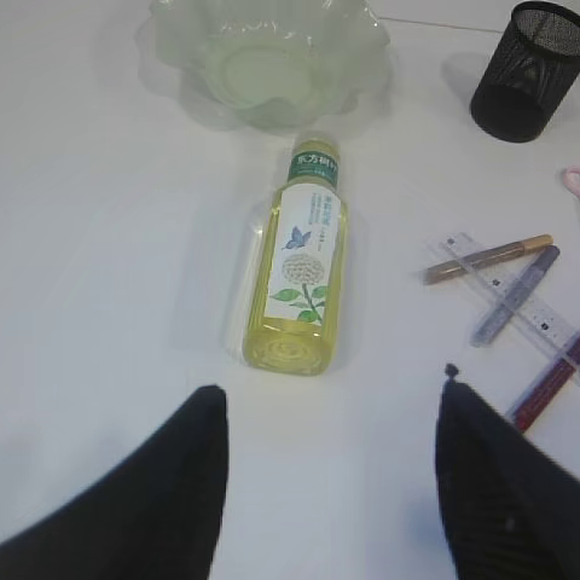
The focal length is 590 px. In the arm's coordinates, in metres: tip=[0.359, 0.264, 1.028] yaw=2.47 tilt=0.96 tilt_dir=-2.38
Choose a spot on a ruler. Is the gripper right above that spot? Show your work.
Ruler: at (545, 329)
Where the gripper would land: (229, 579)
Offset right in the picture: about 0.227 m
Offset up in the picture: about 0.180 m
Picture right, in the arm's axes = (cos(yaw), sin(yaw)) = (cos(2.47), sin(2.47)) = (-0.783, 0.622)
Picture up, in the arm's axes = (-sin(yaw), cos(yaw)) = (-0.622, -0.783)
Move = offset right * picture right + offset up * picture up = 0.227 * (-0.783, 0.622) + 0.180 * (-0.622, -0.783) = (-0.290, 0.000) m
Target = tip + move = (0.359, 0.264) + (-0.290, 0.000) = (0.069, 0.264) m
Distance to move = sqrt((-0.290)^2 + 0.000^2) = 0.290 m
Lined up (within 0.02 m)? 0.290 >= 0.02, so no
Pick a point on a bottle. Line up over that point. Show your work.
Bottle: at (295, 302)
Where the gripper would land: (229, 579)
Offset right in the picture: about 0.022 m
Offset up in the picture: about 0.150 m
Picture right, in the arm's axes = (cos(yaw), sin(yaw)) = (cos(2.47), sin(2.47)) = (-0.783, 0.622)
Picture up, in the arm's axes = (-sin(yaw), cos(yaw)) = (-0.622, -0.783)
Move = offset right * picture right + offset up * picture up = 0.022 * (-0.783, 0.622) + 0.150 * (-0.622, -0.783) = (-0.111, -0.104) m
Target = tip + move = (0.359, 0.264) + (-0.111, -0.104) = (0.248, 0.160) m
Distance to move = sqrt((-0.111)^2 + (-0.104)^2) = 0.152 m
Already lined up (within 0.02 m)? 0.152 >= 0.02, so no
